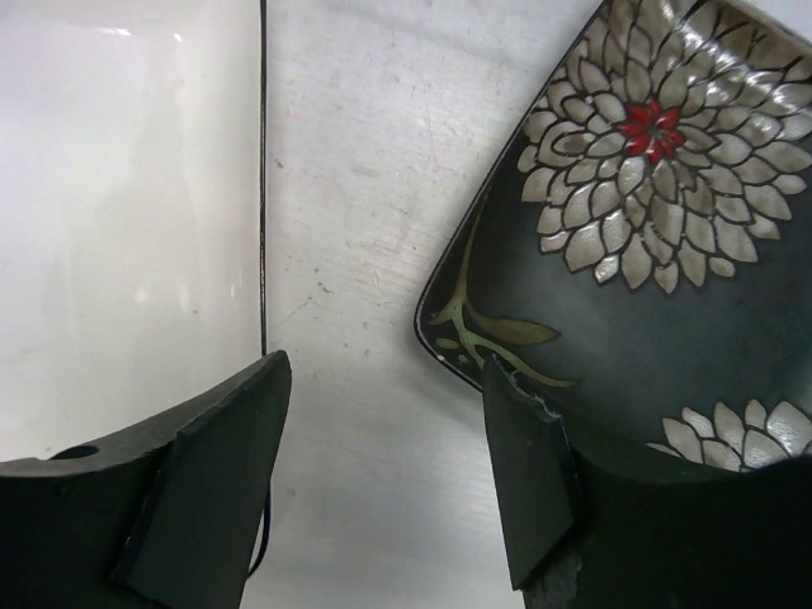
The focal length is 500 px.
The approach-axis offset between the TCP and the dark floral plate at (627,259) is 7.1 cm.
Seen from the wrist camera, the dark floral plate is offset from the fingertips by 10.1 cm right.
